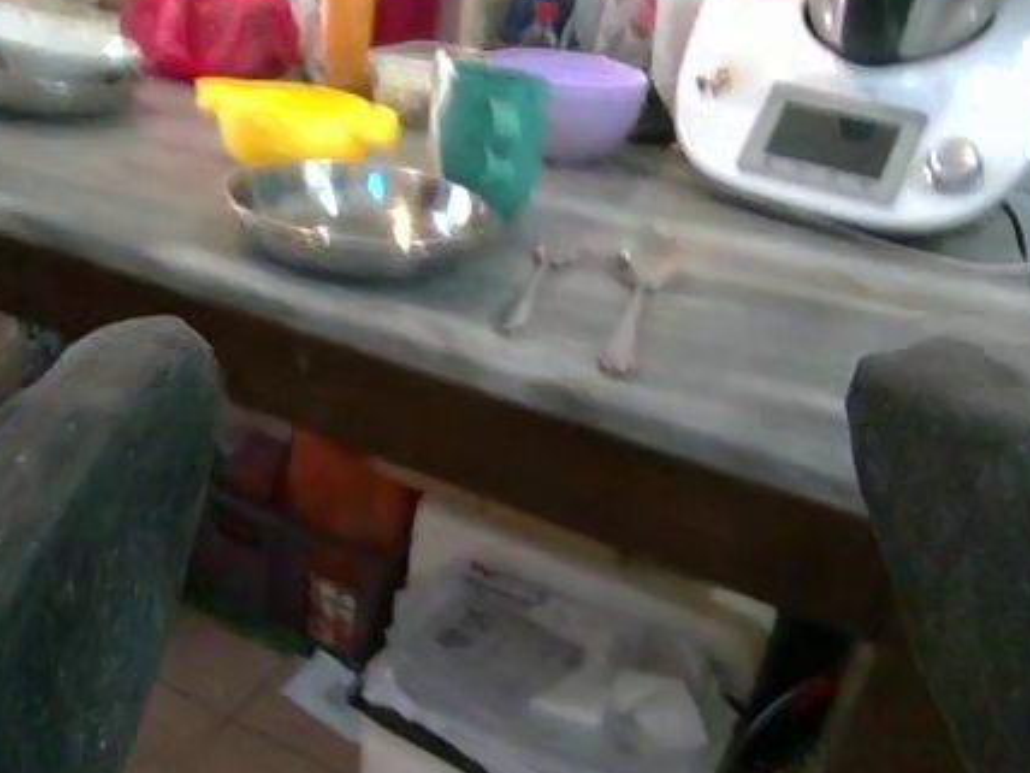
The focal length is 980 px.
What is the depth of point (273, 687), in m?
1.206
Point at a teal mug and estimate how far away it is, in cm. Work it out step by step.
Position in the image: (489, 109)
Edges: (434, 128), (545, 146)
Span in the image = sqrt((545 - 434)^2 + (146 - 128)^2) = 112 px
Physical span: about 7.4 cm
Depth = focal length * physical span / span in the image = 980 * 7.4 / 112 = 64.8 cm
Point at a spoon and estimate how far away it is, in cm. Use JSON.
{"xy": [646, 266], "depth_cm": 58.3}
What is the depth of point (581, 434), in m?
0.452
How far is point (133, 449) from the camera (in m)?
0.077
